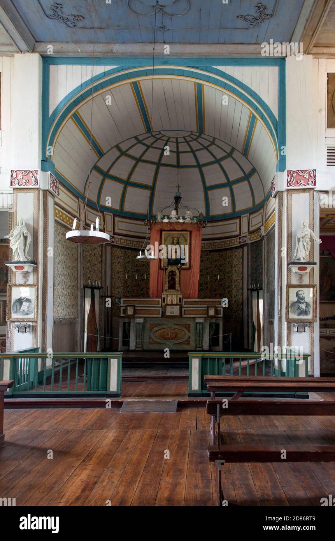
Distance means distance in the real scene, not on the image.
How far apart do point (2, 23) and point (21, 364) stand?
19.3 feet

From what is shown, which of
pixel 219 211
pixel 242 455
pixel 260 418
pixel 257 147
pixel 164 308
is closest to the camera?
pixel 242 455

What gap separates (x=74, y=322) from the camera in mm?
10555

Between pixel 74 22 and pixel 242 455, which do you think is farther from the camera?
pixel 74 22

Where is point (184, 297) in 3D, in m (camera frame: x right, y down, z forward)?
(0.50, 0.81, 13.16)

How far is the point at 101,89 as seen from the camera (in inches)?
355

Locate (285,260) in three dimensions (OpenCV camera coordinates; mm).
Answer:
(2254, -182, 8438)

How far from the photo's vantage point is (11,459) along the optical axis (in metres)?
4.39

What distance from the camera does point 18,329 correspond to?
8344 mm

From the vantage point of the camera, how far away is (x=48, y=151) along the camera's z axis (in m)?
8.65

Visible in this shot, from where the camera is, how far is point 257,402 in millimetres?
4008

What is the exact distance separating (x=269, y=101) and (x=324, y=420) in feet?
19.9

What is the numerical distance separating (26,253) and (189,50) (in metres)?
5.10

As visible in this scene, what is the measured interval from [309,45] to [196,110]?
280cm

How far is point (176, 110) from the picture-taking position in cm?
1030

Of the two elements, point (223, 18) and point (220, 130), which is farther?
point (220, 130)

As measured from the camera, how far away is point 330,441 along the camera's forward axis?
5031 mm

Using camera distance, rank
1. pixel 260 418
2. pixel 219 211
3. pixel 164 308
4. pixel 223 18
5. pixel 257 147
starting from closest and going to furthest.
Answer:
pixel 260 418 → pixel 223 18 → pixel 257 147 → pixel 164 308 → pixel 219 211

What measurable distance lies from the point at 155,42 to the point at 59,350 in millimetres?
6592

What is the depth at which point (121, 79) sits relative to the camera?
9008 millimetres

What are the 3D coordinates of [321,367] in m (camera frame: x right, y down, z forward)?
(4.17, 2.62, 11.95)

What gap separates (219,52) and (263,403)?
7.25 metres
